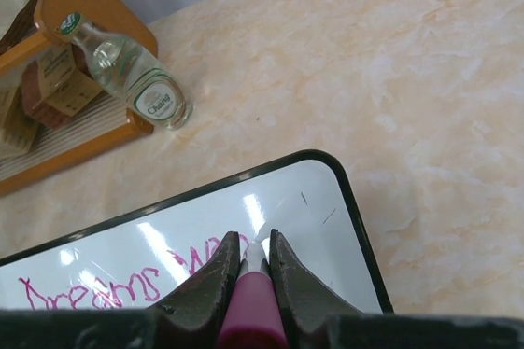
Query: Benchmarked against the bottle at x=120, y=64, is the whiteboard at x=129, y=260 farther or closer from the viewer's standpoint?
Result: closer
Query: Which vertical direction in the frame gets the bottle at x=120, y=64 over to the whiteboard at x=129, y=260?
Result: down
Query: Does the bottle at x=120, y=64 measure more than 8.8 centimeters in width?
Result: no
